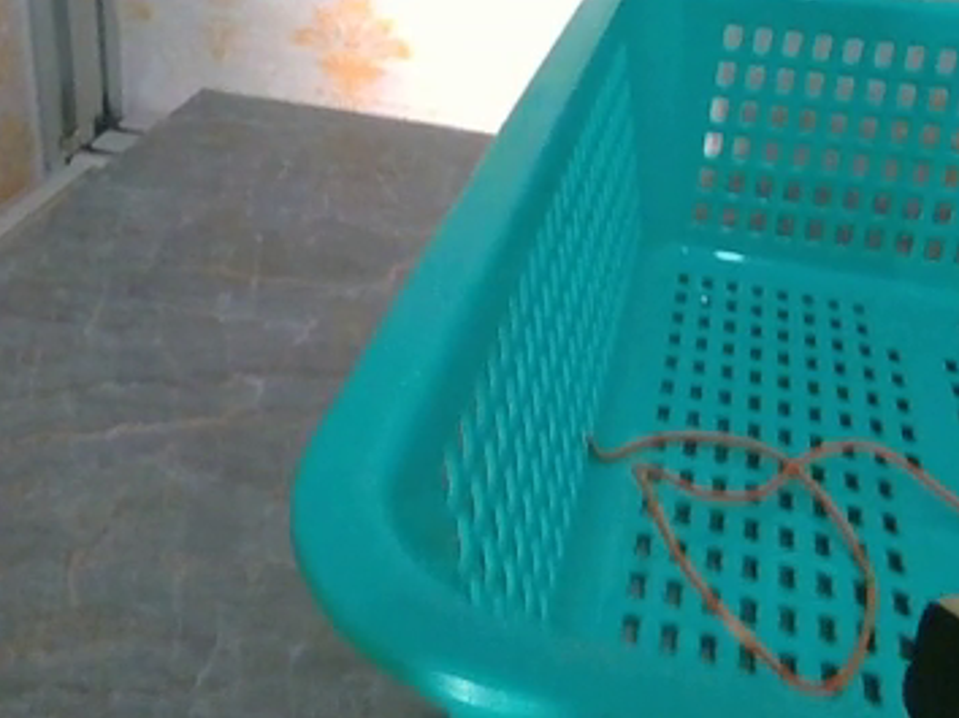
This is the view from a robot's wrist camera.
Work out how far the teal basket at column 735, row 209 is from the camera's viewpoint.
A. 70.9 cm
B. 41.1 cm
B. 41.1 cm

Sideways adjustment for the teal basket at column 735, row 209?
A. right 13.8 cm
B. left 13.8 cm
A. right 13.8 cm

